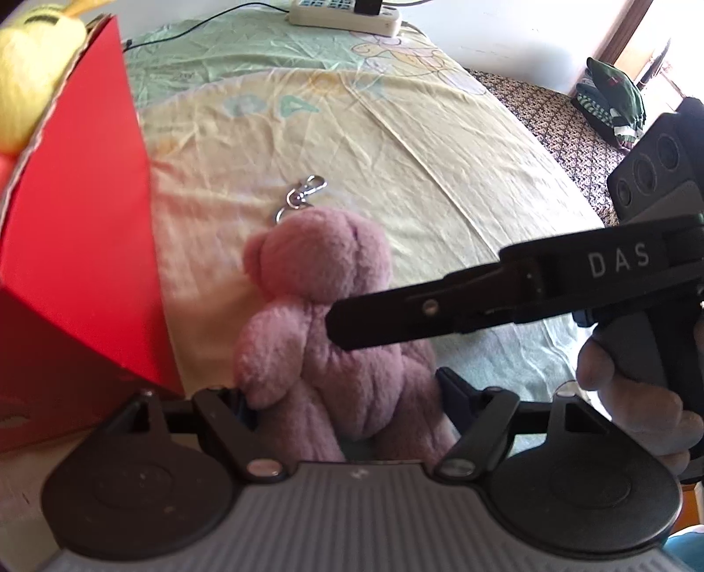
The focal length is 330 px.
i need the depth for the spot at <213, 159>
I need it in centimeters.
21.4

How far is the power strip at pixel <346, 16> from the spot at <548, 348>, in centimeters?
48.5

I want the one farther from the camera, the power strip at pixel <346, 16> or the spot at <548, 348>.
power strip at pixel <346, 16>

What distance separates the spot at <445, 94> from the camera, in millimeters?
314

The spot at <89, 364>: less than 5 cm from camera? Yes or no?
no

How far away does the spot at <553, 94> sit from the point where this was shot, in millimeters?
751

